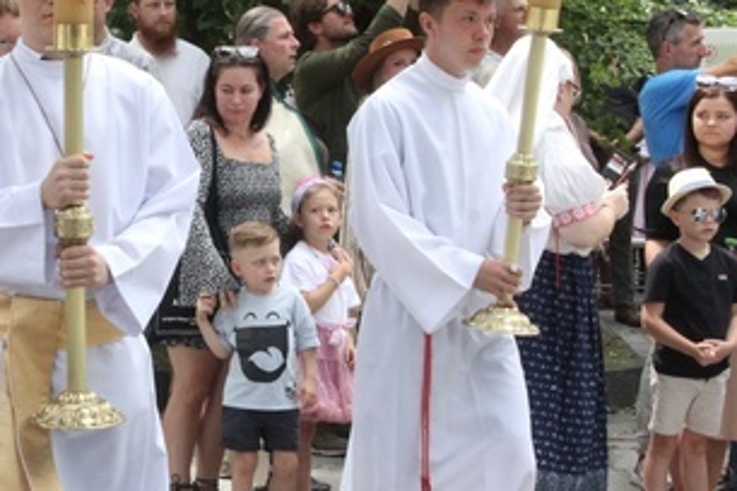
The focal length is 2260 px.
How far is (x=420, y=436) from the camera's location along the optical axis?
22.6 feet

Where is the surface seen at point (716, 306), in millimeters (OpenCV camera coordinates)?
(1353, 239, 8979)

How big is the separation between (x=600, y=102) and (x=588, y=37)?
29.2 inches

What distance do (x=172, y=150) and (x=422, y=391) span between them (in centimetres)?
157

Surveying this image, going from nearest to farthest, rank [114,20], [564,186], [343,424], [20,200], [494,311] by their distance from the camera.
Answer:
1. [20,200]
2. [494,311]
3. [564,186]
4. [343,424]
5. [114,20]

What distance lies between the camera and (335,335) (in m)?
9.12

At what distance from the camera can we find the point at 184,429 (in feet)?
28.9

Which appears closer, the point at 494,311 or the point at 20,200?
the point at 20,200

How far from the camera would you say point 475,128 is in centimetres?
709

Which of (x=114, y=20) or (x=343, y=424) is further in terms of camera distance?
(x=114, y=20)

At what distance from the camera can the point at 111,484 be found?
5445mm

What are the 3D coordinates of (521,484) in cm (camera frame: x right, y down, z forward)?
(46, 73, 692)

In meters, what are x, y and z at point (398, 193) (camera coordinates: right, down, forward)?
(0.09, -0.16, 6.95)

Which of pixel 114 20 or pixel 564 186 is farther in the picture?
pixel 114 20

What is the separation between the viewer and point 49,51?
5.47 m

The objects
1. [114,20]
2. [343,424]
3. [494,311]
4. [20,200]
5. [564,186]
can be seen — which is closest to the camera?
[20,200]

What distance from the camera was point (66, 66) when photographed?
510 cm

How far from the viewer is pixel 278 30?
9241mm

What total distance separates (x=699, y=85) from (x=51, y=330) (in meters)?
4.67

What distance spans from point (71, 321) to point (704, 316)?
4.23 meters

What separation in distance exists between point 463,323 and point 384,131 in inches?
25.0

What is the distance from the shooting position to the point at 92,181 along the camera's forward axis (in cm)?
550

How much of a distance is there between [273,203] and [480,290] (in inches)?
82.8
